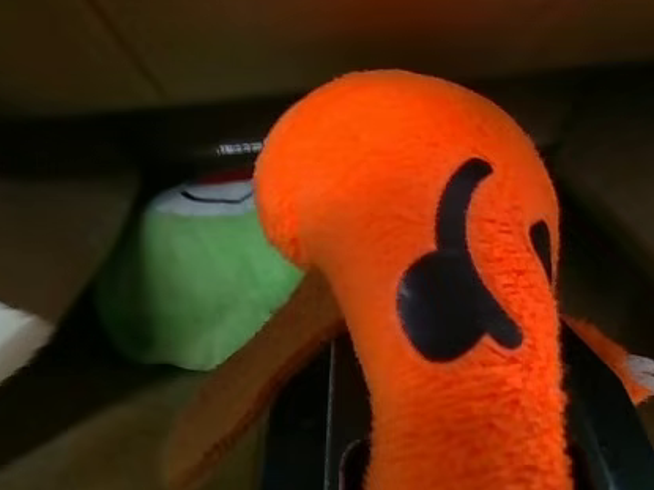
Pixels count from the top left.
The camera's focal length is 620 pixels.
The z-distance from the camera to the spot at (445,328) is 6 centimeters.
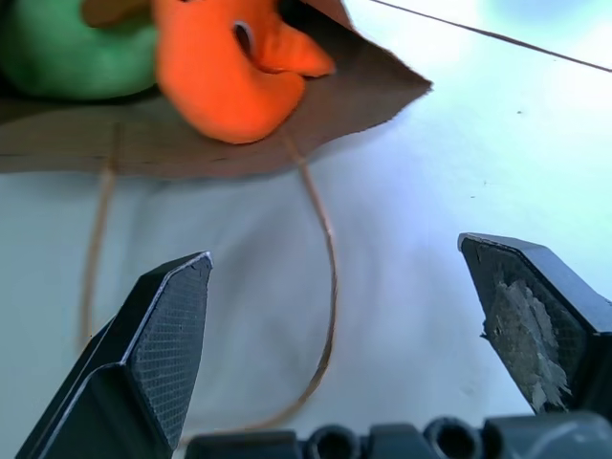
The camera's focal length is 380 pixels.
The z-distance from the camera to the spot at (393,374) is 11 centimeters.
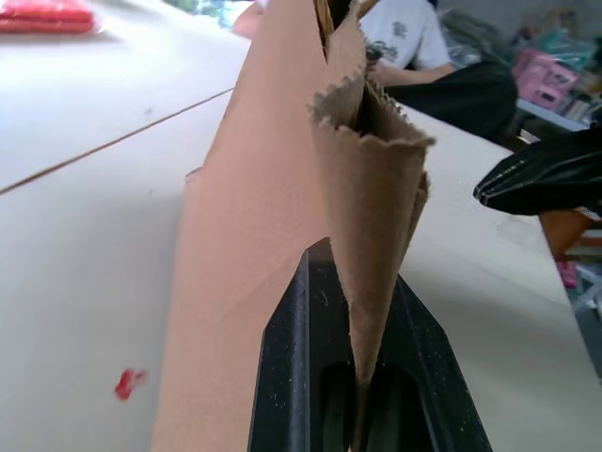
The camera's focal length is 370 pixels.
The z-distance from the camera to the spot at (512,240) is 38 centimeters.
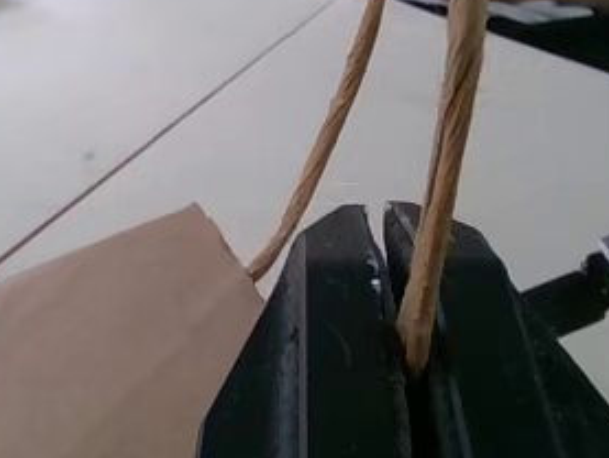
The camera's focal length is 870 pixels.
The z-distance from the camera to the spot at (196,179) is 43 centimeters.
